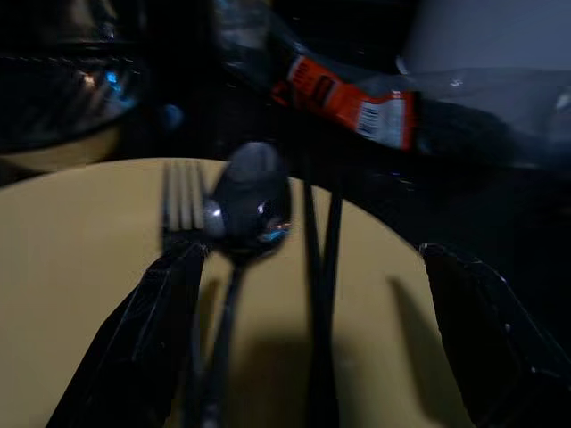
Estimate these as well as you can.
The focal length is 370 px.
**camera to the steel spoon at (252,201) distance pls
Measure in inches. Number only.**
6.3

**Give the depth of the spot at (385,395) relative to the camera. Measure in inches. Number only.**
4.6

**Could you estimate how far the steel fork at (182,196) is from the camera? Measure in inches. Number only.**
6.6

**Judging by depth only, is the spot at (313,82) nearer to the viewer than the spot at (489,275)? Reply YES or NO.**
NO.

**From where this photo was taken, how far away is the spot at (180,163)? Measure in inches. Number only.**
7.1

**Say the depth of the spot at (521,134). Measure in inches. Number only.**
9.5

